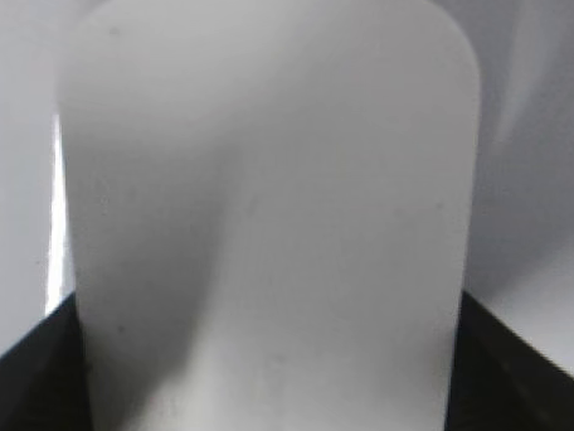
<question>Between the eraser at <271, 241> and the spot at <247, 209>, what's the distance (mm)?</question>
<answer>6 mm</answer>
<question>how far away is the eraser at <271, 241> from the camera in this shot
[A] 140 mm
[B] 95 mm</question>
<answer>[B]</answer>
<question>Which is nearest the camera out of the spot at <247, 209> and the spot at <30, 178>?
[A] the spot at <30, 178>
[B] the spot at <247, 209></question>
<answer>[B]</answer>
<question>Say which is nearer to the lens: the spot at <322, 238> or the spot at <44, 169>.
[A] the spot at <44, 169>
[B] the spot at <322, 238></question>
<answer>[B]</answer>
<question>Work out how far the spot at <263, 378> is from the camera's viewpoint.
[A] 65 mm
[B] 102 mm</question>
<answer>[B]</answer>
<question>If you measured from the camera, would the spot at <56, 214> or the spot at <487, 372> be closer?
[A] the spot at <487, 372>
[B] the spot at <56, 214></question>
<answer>[A]</answer>
